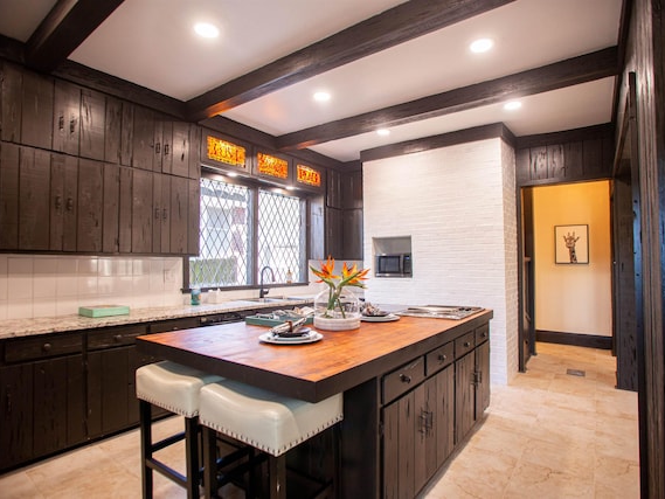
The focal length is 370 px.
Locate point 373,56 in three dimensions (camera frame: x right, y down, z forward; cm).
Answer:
(31, -147, 281)

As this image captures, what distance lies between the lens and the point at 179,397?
169cm

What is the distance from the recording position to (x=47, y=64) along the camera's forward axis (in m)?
2.62

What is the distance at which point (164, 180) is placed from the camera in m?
3.46

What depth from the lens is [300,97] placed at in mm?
3505

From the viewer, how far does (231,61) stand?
2.87 m

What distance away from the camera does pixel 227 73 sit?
3047 millimetres

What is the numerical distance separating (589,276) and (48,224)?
6.72 meters

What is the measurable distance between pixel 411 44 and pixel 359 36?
0.47 metres

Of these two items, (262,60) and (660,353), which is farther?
(262,60)

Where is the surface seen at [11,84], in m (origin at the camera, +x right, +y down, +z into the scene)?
(-2.23, -1.14, 2.57)

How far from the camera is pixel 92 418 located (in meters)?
2.67

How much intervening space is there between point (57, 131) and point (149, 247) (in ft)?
3.61

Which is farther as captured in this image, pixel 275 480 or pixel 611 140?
pixel 611 140

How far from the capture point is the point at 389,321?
2.55m

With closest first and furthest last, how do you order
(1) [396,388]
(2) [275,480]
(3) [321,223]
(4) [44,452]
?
(2) [275,480] < (1) [396,388] < (4) [44,452] < (3) [321,223]

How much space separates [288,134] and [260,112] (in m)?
0.70

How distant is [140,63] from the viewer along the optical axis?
114 inches

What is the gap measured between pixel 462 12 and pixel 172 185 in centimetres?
277

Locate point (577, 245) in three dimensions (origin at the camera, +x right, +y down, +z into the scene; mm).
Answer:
(3813, -56, 5733)

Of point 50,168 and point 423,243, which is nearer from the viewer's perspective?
point 50,168

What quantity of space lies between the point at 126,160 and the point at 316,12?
6.61 feet

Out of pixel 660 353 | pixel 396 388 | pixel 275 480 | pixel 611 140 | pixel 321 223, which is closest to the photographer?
pixel 660 353
